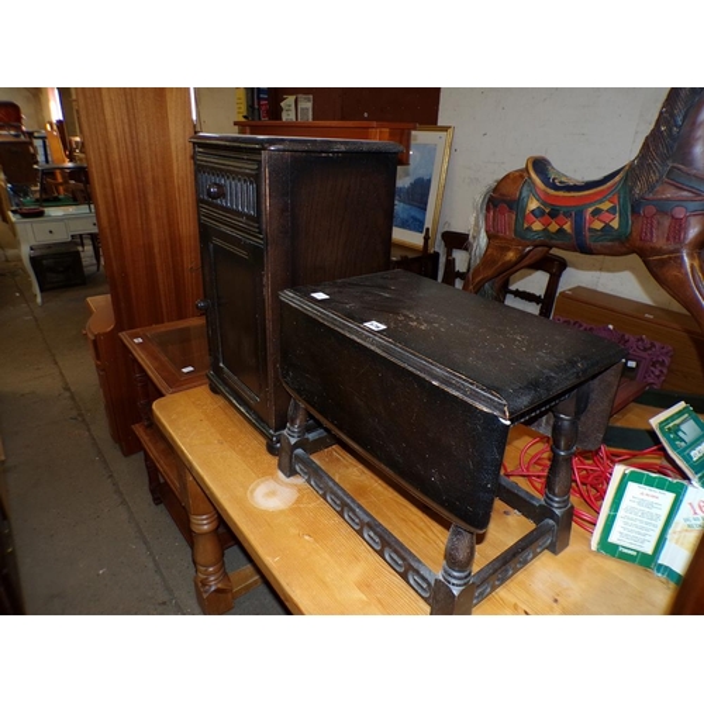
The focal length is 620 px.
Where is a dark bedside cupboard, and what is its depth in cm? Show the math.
Pixel: (280, 247)
Edge pixels: (227, 399), (320, 140)
Size in the image = sqrt((320 - 227)^2 + (399 - 140)^2) = 275 px
Real size ≈ 64.0 cm
Distance = focal length * real size / size in the image = 620 * 64.0 / 275 = 144.3 cm
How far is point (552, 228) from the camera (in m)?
1.725
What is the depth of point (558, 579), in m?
1.227
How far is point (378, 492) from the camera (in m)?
1.433
